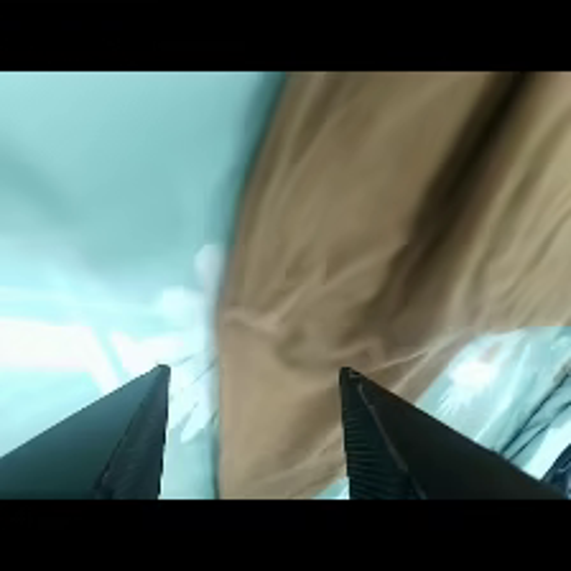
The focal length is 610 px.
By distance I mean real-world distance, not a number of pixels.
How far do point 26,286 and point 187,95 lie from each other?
0.236 feet

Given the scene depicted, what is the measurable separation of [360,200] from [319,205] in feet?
0.080

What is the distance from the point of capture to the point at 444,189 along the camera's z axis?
0.292 meters

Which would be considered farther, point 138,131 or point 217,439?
point 217,439

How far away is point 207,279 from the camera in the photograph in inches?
8.77

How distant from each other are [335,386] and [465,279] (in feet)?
0.328

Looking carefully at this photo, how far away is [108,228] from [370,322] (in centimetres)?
17.4

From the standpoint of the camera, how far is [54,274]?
179 mm

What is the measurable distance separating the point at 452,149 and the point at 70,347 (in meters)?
0.186

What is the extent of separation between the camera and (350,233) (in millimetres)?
261

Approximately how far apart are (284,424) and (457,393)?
22.8 cm

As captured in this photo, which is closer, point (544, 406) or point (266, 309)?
point (266, 309)

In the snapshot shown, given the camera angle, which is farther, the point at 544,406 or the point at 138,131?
the point at 544,406

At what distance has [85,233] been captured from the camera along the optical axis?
0.586 feet

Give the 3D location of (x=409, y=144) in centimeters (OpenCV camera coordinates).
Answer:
(5.9, -6.2, 25.2)

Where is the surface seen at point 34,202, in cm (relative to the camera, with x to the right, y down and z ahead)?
(-6.2, -2.5, 16.4)

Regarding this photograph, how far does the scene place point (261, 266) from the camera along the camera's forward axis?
23.9 cm

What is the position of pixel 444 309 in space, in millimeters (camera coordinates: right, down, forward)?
(105, 8, 361)

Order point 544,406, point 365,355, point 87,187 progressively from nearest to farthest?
point 87,187, point 365,355, point 544,406

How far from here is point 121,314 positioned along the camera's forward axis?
0.204 meters

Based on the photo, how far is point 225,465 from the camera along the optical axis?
30.5cm

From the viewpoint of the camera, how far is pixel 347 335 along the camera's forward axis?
0.312m

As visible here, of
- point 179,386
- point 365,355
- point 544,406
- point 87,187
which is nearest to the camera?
point 87,187
